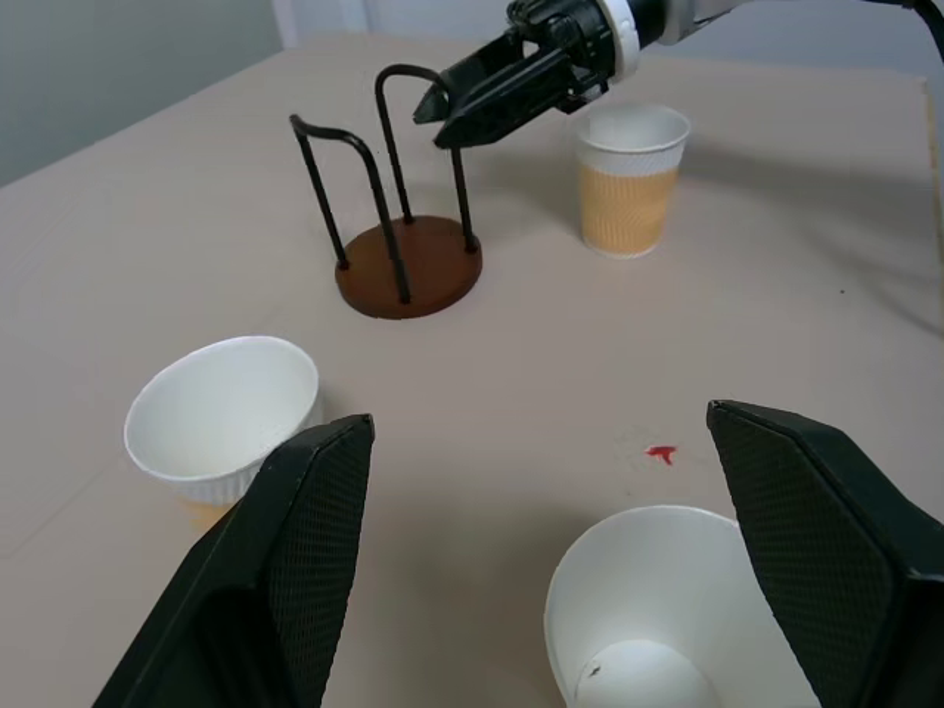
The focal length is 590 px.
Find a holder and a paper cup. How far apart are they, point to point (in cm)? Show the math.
Holder: pixel (410, 266), depth ≈ 38.9 cm
Paper cup: pixel (634, 202), depth ≈ 36.3 cm
Gap in the image plane ≈ 14.7 cm
Depth gap = 38.9 - 36.3 = 2.6 cm
Straight-line distance = √(gap in the image plane² + depth gap²) = √(14.7² + 2.6²) = 14.9 cm
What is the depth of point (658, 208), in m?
0.372
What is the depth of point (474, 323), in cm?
36.1
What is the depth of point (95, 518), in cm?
28.3
